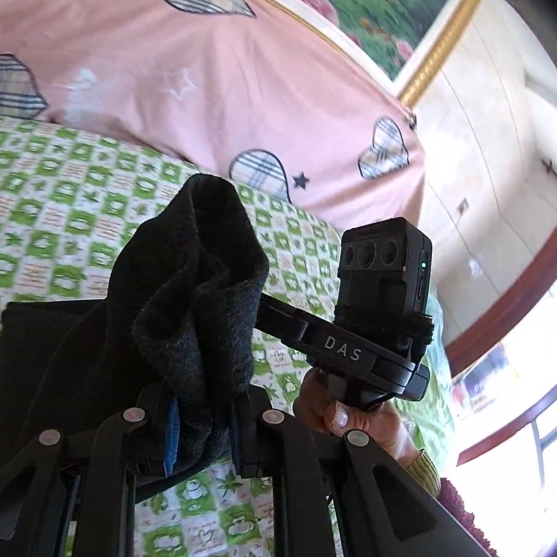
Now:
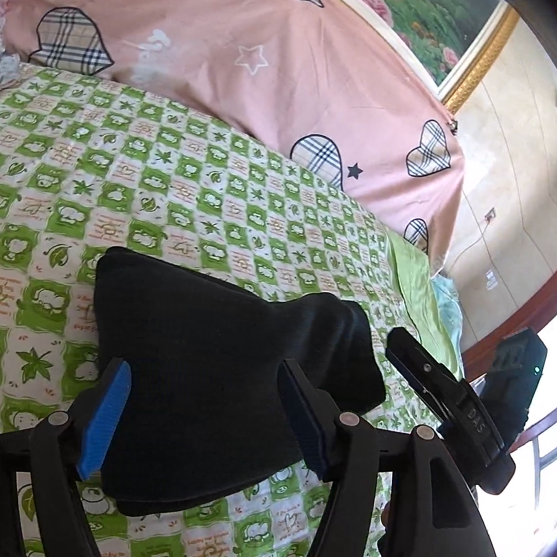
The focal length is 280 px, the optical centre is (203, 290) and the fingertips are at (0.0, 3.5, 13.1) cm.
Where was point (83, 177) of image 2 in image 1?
[15, 228]
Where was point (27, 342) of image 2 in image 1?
out of view
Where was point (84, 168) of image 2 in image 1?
[15, 220]
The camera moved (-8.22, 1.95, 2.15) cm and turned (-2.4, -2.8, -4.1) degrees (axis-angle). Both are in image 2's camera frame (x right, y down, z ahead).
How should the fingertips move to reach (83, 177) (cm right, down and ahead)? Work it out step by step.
In image 1: (15, 228)
Lens distortion: too large to triangulate
Depth by eye: about 27.2 cm
Right of the camera: about -13.4 cm
Down from the camera: about -12.6 cm
Offset = (right, down, depth) - fingertips = (-13.4, -12.6, 27.2) - (0.0, 3.5, 13.1) = (-13.4, -16.1, 14.1) cm
Would the fingertips close on that exact spot? no
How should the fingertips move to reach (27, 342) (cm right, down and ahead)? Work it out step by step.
In image 1: out of view, so can't triangulate
Depth by eye: about 16.7 cm
Right of the camera: about -12.5 cm
Down from the camera: about 3.7 cm
Offset = (right, down, depth) - fingertips = (-12.5, 3.7, 16.7) - (0.0, 3.5, 13.1) = (-12.5, 0.2, 3.6) cm
Would the fingertips close on that exact spot? no
